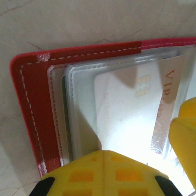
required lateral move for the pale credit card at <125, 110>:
Right.
